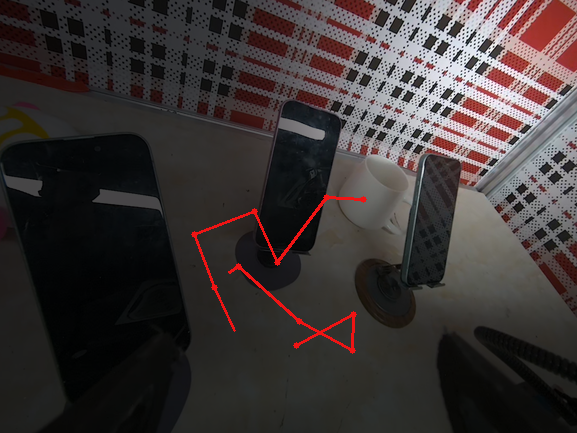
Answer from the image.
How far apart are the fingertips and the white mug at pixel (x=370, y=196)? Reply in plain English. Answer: Right now, the white mug at pixel (x=370, y=196) is 34.5 cm from the gripper tips.
